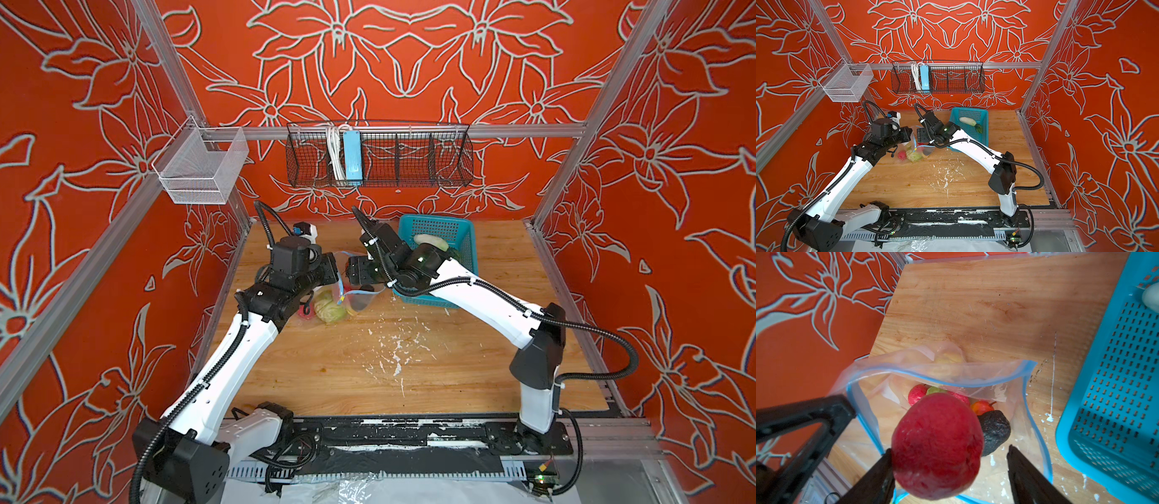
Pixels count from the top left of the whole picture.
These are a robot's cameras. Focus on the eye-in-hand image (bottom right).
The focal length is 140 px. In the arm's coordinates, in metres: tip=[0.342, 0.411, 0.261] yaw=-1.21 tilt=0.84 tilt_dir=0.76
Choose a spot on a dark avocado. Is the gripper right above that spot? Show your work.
Dark avocado: at (995, 428)
Spot straight below the gripper: (951, 454)
Offset right in the image: about 0.016 m
Offset up in the image: about 0.009 m
Image right, in the arm's axes = (cos(yaw), sin(yaw)) = (cos(-1.21), sin(-1.21)) = (0.353, -0.936)
Image up, in the arm's axes = (-sin(yaw), cos(yaw)) = (0.936, 0.353)
Move = offset right * image right + offset up * image up = 0.016 * (0.353, -0.936) + 0.009 * (0.936, 0.353) = (0.014, -0.012) m
Target = tip + move = (0.342, 0.411) + (0.014, -0.012) = (0.356, 0.399) m
Distance to move = sqrt(0.014^2 + (-0.012)^2) = 0.018 m
Lined up (within 0.02 m)? 0.018 < 0.02, so yes
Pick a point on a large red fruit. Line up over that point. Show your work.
Large red fruit: at (937, 446)
Spot straight below the gripper: (951, 454)
Offset right in the image: about -0.001 m
Offset up in the image: about 0.007 m
Image right, in the arm's axes = (cos(yaw), sin(yaw)) = (cos(-1.21), sin(-1.21)) = (0.353, -0.936)
Image up, in the arm's axes = (-sin(yaw), cos(yaw)) = (0.936, 0.353)
Move = offset right * image right + offset up * image up = -0.001 * (0.353, -0.936) + 0.007 * (0.936, 0.353) = (0.006, 0.003) m
Target = tip + move = (0.342, 0.411) + (0.006, 0.003) = (0.348, 0.414) m
Distance to move = sqrt(0.006^2 + 0.003^2) = 0.007 m
Already lined up (within 0.02 m)? 0.007 < 0.02, so yes
